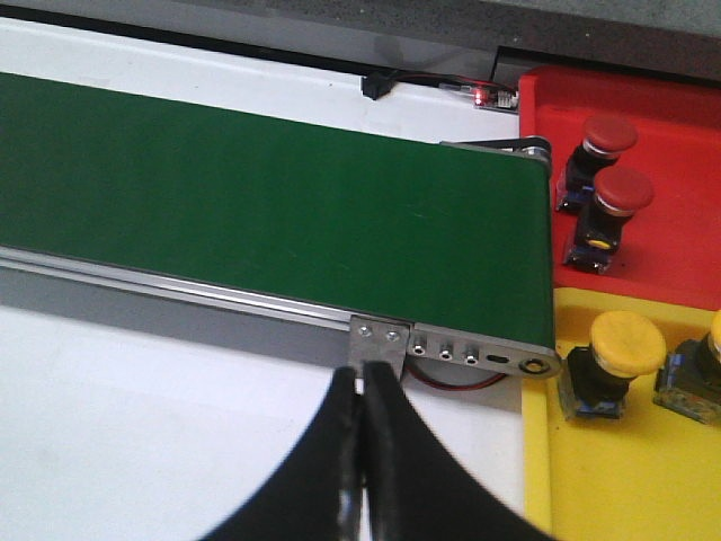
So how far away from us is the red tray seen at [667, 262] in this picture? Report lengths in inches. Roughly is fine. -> 17 inches
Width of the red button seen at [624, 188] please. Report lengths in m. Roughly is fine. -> 0.04 meters
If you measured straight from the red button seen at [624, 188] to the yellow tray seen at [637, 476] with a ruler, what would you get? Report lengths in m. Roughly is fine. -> 0.18 meters
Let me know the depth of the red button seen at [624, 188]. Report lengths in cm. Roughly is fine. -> 36 centimeters
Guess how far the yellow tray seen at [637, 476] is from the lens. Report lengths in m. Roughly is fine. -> 0.32 meters
